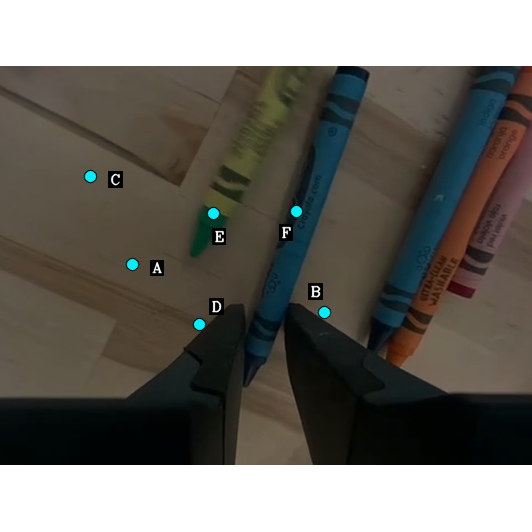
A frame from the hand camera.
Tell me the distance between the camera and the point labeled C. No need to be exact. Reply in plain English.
Around 9 cm.
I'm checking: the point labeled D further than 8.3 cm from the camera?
yes
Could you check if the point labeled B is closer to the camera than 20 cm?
yes
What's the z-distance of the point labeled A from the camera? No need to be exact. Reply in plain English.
It's roughly 10 cm from the lens.
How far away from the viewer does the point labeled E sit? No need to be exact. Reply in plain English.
It's about 10 cm away.
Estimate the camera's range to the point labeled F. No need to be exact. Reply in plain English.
Close to 10 cm.
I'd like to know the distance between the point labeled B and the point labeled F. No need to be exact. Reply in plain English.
Around 3 cm, point to point.
